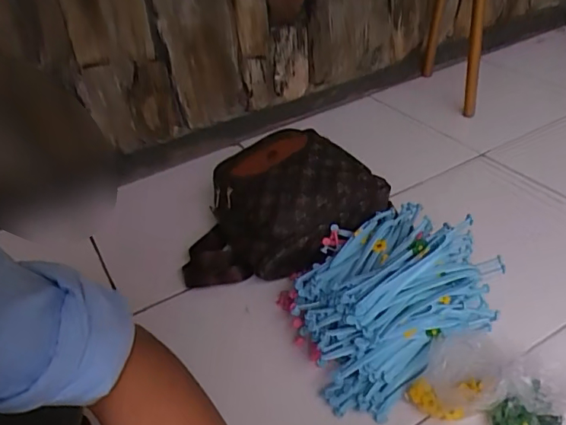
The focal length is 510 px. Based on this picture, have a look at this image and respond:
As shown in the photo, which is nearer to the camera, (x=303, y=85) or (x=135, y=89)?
(x=135, y=89)

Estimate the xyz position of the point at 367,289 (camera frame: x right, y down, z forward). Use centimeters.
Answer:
(10.9, 9.9, 65.6)

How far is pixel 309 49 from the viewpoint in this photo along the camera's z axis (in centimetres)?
118.3

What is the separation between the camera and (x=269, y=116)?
3.967 ft

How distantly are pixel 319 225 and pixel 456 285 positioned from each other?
0.226 m

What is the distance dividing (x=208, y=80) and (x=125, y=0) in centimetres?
24.4

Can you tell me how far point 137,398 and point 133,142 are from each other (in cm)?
84.4

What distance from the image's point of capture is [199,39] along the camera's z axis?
41.53 inches

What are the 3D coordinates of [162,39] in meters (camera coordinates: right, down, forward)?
(-0.239, -0.343, 1.015)

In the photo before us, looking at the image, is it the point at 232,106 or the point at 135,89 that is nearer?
the point at 135,89

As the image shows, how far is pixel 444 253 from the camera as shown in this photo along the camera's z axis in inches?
26.17

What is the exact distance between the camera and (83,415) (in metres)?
0.627

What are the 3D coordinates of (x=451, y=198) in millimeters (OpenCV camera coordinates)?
(356, -30, 1083)

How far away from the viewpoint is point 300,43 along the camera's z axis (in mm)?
1164

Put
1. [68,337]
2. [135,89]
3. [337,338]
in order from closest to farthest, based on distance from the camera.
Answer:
[68,337]
[337,338]
[135,89]

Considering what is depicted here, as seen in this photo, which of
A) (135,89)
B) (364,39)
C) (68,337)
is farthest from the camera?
(364,39)

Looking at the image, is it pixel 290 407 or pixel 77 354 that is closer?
pixel 77 354

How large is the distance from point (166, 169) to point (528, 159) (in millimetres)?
797

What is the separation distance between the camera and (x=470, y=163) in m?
1.055

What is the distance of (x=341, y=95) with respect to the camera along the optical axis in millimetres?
1278

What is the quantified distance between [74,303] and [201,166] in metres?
0.842

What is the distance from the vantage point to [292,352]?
758 mm

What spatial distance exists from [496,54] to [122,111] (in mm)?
1044
